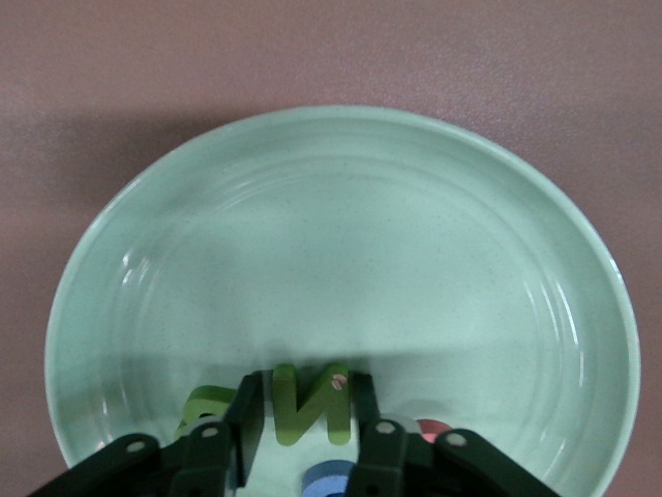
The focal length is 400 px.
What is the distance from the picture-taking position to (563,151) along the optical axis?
136mm

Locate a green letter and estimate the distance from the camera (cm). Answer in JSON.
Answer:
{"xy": [202, 406], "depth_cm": 15.4}

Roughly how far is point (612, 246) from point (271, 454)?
0.512ft

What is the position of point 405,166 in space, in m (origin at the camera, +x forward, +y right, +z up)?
(0.131, 0.024, 0.027)

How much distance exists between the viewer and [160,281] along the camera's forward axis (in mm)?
145

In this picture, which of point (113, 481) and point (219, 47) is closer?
point (113, 481)

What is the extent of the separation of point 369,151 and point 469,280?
60 millimetres

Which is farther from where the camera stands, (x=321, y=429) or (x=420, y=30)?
(x=321, y=429)

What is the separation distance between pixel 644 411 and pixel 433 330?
0.319 feet

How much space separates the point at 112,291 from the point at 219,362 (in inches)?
1.89

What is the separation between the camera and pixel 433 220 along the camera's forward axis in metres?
0.139

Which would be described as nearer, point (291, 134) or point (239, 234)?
point (291, 134)

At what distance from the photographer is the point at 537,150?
0.136m

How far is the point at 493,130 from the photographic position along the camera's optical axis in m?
0.135

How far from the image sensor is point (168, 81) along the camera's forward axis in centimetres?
13.1

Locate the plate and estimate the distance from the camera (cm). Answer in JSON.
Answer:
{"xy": [341, 238], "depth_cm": 14.3}

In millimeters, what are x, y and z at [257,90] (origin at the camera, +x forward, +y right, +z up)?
(132, -25, 53)

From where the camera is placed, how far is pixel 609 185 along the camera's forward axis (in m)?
0.139

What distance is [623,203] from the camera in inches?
5.55
